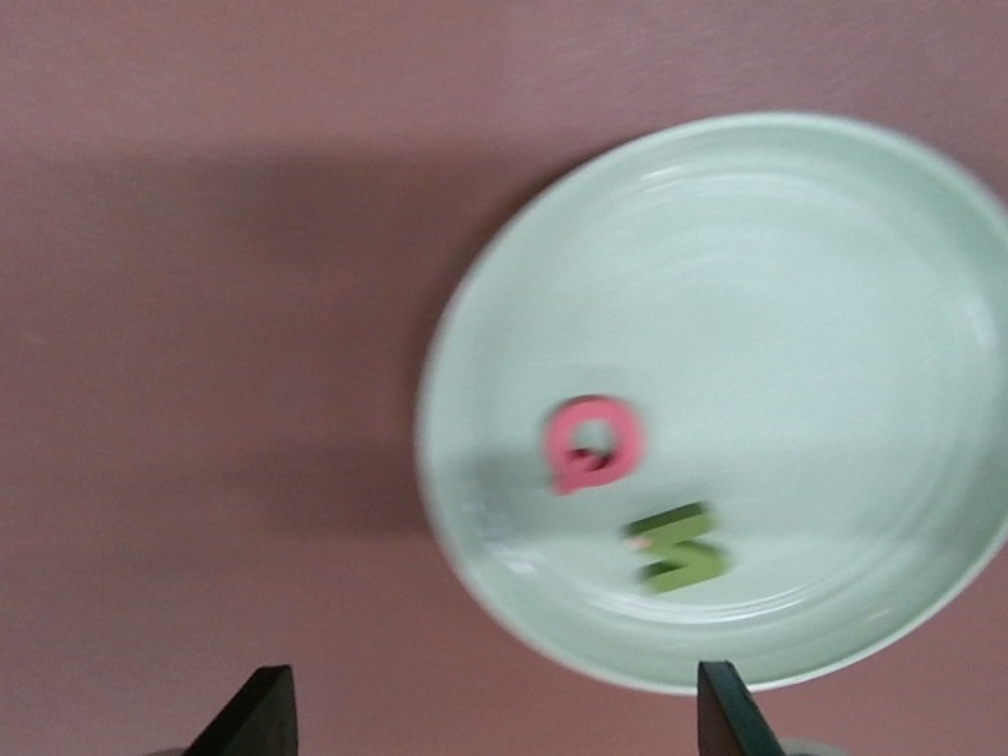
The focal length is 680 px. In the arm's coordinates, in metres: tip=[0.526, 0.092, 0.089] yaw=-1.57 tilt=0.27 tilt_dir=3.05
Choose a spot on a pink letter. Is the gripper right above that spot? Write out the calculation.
Pink letter: at (578, 467)
Spot straight below the gripper: (513, 506)
Gap right in the image ≈ 0.023 m
Gap up in the image ≈ 0.014 m
Image right, in the arm's axes = (cos(yaw), sin(yaw)) = (cos(-1.57), sin(-1.57)) = (0.001, -1.000)
Image up, in the arm's axes = (-sin(yaw), cos(yaw)) = (1.000, 0.001)
Move = gap right × image right + gap up × image up = 0.023 × (0.001, -1.000) + 0.014 × (1.000, 0.001) = (0.014, -0.023) m
Target = tip + move = (0.526, 0.092) + (0.014, -0.023) = (0.540, 0.069) m
Length of the move = √(0.014² + (-0.023)²) = 0.027 m
Lined up (within 0.02 m)? 0.027 ≥ 0.02, so no
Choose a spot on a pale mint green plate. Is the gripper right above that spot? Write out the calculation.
Pale mint green plate: at (816, 309)
Spot straight below the gripper: (513, 506)
Gap right in the image ≈ 0.100 m
Gap up in the image ≈ 0.068 m
Image right, in the arm's axes = (cos(yaw), sin(yaw)) = (cos(-1.57), sin(-1.57)) = (0.001, -1.000)
Image up, in the arm's axes = (-sin(yaw), cos(yaw)) = (1.000, 0.001)
Move = gap right × image right + gap up × image up = 0.100 × (0.001, -1.000) + 0.068 × (1.000, 0.001) = (0.068, -0.100) m
Target = tip + move = (0.526, 0.092) + (0.068, -0.100) = (0.594, -0.008) m
Length of the move = √(0.068² + (-0.100)²) = 0.121 m
Lined up (within 0.02 m)? 0.121 ≥ 0.02, so no
